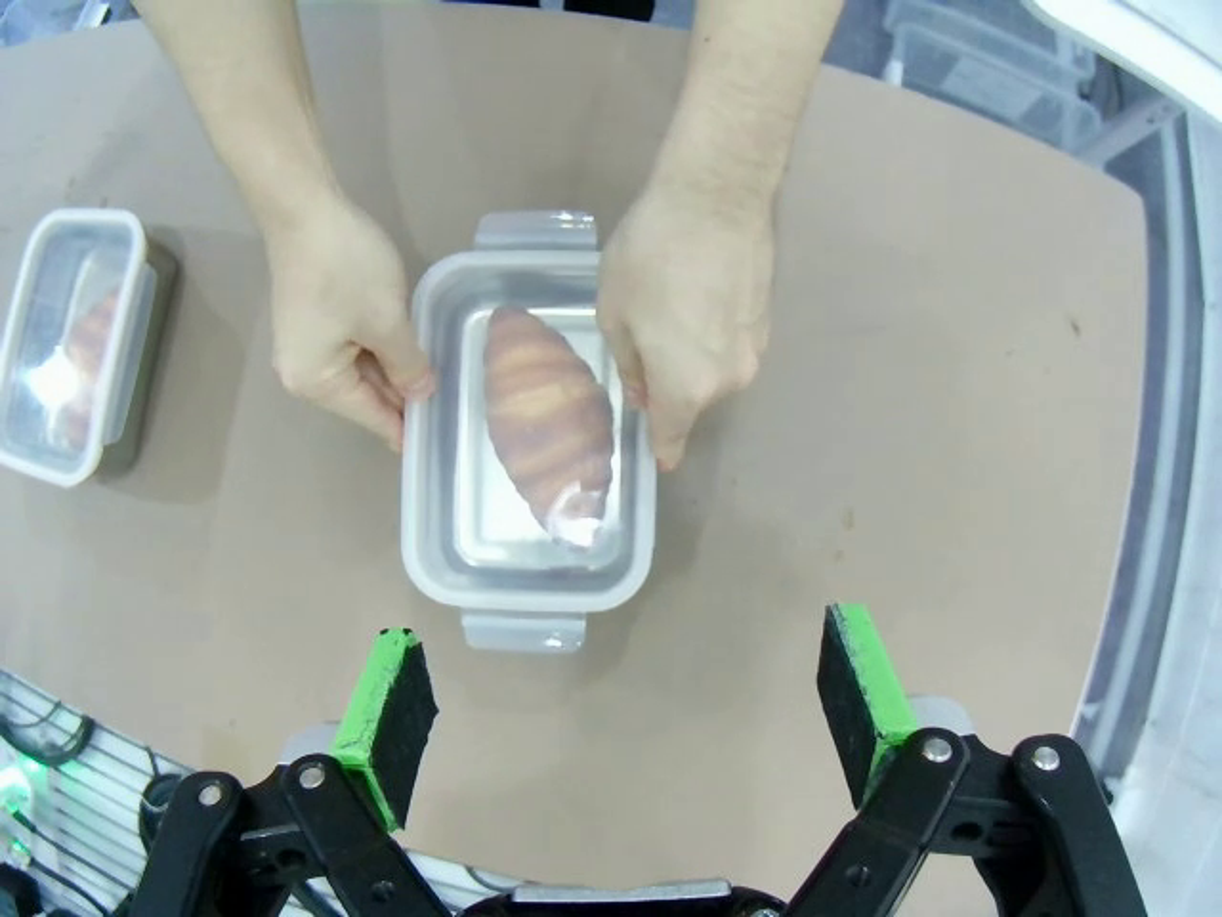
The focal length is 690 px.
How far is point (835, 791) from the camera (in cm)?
41.3
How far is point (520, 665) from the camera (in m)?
0.416
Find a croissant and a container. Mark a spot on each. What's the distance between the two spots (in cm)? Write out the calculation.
Croissant: at (545, 402), depth ≈ 36.3 cm
Container: at (524, 581), depth ≈ 39.7 cm
Gap across the image ≈ 10.1 cm
Depth gap = 39.7 - 36.3 = 3.4 cm
Distance = √(gap across the image² + depth gap²) = √(10.1² + 3.4²) = 10.7 cm
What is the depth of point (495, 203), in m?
0.419
